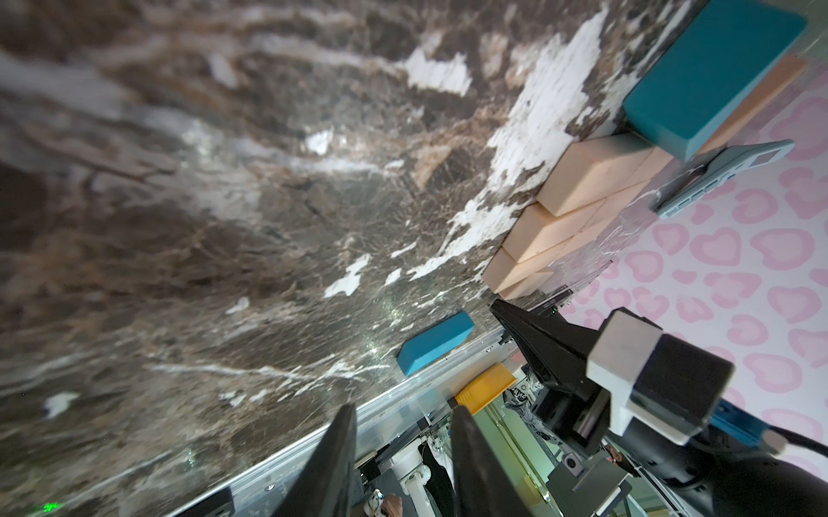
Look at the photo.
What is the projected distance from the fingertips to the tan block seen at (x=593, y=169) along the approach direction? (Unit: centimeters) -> 6.6 centimeters
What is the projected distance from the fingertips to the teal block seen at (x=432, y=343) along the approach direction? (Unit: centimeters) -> 9.8 centimeters
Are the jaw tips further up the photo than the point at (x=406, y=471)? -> yes
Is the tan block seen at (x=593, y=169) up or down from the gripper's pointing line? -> up
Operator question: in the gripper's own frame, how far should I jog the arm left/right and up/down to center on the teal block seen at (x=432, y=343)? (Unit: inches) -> 0.8 inches to the right, 2.3 inches down
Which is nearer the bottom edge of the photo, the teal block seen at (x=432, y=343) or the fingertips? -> the fingertips
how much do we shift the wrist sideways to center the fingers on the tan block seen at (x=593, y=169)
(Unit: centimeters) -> 8.2 centimeters to the right
